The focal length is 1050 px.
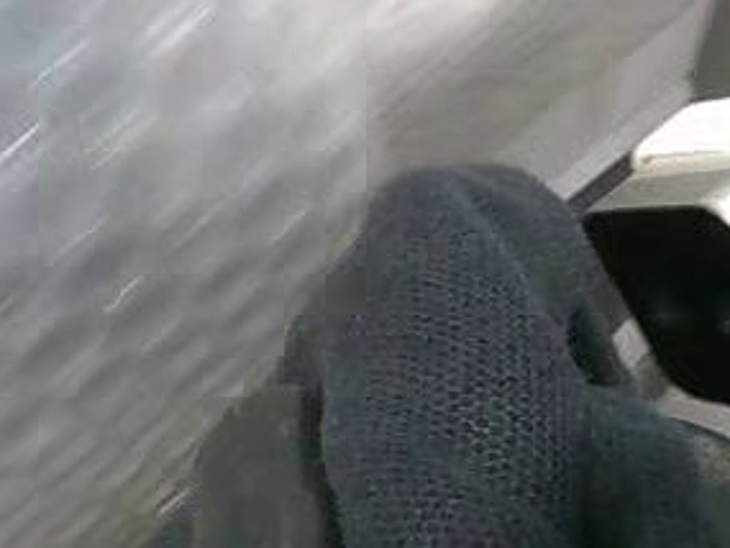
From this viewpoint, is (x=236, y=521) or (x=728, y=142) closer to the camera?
(x=236, y=521)

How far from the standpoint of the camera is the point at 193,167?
11.1 centimetres

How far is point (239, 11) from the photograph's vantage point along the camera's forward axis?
0.108 m

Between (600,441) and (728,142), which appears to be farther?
(728,142)

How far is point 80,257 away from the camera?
0.104m

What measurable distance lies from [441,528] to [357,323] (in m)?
0.019

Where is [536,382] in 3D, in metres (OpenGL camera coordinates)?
(0.012, -0.008, -0.071)

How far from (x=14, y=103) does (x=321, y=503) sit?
45 millimetres

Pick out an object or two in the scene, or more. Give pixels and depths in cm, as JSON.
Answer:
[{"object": "black garment", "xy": [508, 510], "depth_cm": 6.5}]

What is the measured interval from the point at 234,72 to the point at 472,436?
5.8 centimetres

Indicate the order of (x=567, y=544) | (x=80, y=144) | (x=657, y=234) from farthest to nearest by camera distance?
(x=657, y=234), (x=80, y=144), (x=567, y=544)

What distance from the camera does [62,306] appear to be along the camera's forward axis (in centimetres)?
10.6

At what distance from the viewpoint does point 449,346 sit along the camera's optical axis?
0.071 meters

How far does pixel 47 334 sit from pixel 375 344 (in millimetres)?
47

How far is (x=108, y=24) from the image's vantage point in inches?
3.70

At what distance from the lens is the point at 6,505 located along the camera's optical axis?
123 millimetres

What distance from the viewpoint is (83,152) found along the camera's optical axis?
0.098m

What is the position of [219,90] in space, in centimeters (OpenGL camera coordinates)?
(-1.5, 1.9, -11.0)
